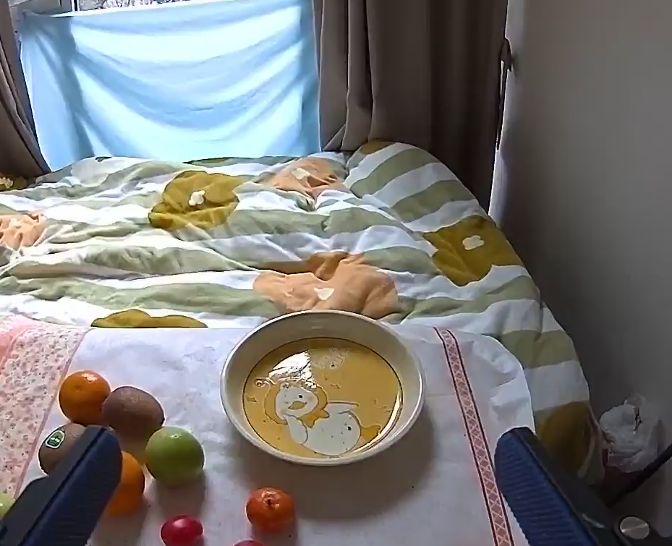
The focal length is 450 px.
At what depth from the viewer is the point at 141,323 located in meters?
0.772

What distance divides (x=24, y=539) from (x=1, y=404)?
1.579 ft

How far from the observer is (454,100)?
4.459ft

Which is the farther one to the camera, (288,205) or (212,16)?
(212,16)

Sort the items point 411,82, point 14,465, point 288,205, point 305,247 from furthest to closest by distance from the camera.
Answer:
point 411,82 → point 288,205 → point 305,247 → point 14,465

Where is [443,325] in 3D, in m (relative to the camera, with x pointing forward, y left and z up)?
(0.765, -0.191, -0.091)

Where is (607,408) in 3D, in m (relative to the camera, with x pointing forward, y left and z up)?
(0.838, -0.623, -0.293)

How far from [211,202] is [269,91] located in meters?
0.649

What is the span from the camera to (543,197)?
3.812ft

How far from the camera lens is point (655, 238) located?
71.0cm

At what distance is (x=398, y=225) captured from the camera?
1.001m

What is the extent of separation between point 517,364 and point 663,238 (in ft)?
1.727

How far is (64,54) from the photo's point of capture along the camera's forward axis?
129.3cm

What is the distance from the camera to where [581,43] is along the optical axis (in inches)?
34.34

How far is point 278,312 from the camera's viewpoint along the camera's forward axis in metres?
0.809

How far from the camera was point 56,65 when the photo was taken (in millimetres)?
1307

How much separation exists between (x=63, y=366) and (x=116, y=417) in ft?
0.488

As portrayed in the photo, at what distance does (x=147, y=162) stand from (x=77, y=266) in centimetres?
45.0

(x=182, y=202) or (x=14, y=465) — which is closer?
(x=14, y=465)

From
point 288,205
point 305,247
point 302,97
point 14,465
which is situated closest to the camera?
point 14,465

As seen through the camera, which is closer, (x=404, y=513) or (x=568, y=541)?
(x=568, y=541)

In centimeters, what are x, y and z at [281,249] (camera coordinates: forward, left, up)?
(94.8, 11.6, 5.2)

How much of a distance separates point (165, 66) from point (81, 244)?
2.660 ft
